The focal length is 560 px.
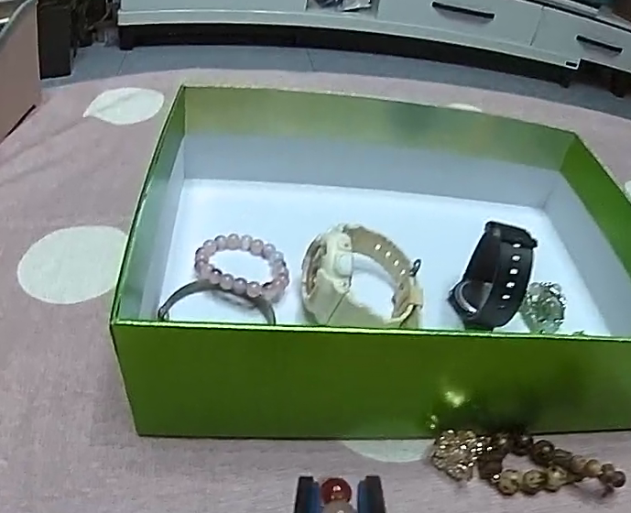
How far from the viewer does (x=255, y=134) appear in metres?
0.37

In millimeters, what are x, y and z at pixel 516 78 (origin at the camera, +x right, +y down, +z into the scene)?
(757, -707, 1999)

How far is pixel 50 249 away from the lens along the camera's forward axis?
31.8cm

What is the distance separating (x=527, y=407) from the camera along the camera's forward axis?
237mm

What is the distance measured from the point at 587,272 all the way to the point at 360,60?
1.65 meters

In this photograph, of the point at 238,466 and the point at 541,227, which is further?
the point at 541,227

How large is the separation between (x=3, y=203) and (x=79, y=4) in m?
1.61

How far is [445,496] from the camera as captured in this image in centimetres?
22.7

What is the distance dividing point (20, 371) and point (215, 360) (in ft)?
0.40

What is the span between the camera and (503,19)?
1838 millimetres

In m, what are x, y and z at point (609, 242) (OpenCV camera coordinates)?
(0.188, -0.015, 0.329)

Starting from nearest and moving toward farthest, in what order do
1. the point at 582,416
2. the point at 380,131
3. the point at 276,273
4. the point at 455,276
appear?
the point at 582,416
the point at 276,273
the point at 455,276
the point at 380,131

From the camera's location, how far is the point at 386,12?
1788 millimetres

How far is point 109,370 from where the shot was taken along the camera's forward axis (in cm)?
25.8

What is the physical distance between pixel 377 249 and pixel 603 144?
384mm

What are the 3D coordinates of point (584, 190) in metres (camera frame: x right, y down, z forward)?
(0.185, -0.052, 0.360)

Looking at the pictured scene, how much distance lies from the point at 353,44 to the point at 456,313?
5.775 feet

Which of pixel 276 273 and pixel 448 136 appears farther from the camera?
pixel 448 136

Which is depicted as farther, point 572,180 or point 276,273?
point 572,180

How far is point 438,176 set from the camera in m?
0.40

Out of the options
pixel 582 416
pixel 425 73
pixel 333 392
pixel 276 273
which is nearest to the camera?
pixel 333 392

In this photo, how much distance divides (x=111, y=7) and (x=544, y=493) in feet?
6.45

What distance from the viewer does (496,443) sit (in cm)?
24.2
